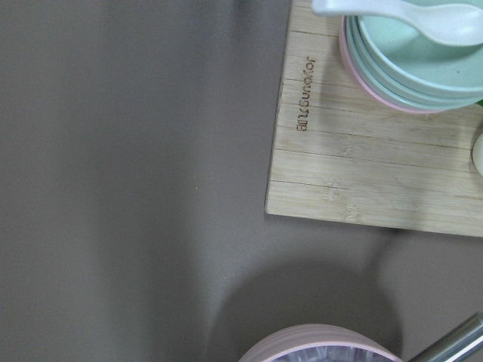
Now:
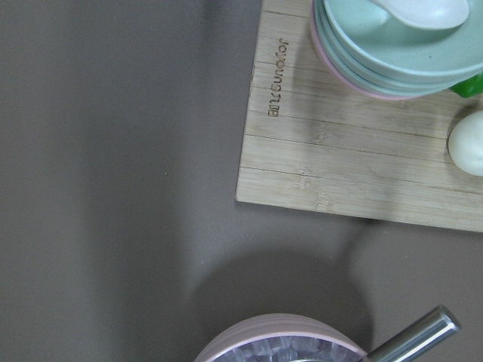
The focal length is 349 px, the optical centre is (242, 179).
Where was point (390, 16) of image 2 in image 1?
[418, 34]
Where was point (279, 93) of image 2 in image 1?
[307, 109]
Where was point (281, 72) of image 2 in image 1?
[309, 88]
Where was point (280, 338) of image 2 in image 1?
[316, 349]
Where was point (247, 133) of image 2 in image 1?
[276, 148]
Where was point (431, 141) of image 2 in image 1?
[455, 151]
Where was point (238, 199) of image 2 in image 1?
[269, 212]
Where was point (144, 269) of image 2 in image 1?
[176, 282]
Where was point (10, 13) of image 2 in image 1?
[46, 36]
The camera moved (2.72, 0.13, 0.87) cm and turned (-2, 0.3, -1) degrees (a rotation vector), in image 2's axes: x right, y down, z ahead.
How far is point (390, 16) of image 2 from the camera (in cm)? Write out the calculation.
Match in image 1: (418, 34)
Lens distortion: small
Without the rotation = (418, 34) rotated by (2, -0.3, 1) degrees = (421, 23)
Disparity in x = 421 − 390 = 31 px
Pixels from centre = 421 − 242 = 179 px
Depth = (focal length × move right − pixels from centre × move ahead) / disparity = (349 × 2.72 − 179 × 0.87) / 31 = (949.28 − 155.73) / 31 = 793.55 / 31 = 25.6 cm
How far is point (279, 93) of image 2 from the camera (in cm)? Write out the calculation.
Match in image 1: (307, 109)
Lens distortion: small
Without the rotation = (307, 109) rotated by (2, -0.3, 1) degrees = (307, 97)
Disparity in x = 307 − 279 = 28 px
Pixels from centre = 307 − 242 = 65 px
Depth = (focal length × move right − pixels from centre × move ahead) / disparity = (349 × 2.72 − 65 × 0.87) / 28 = (949.28 − 56.55) / 28 = 892.73 / 28 = 31.9 cm
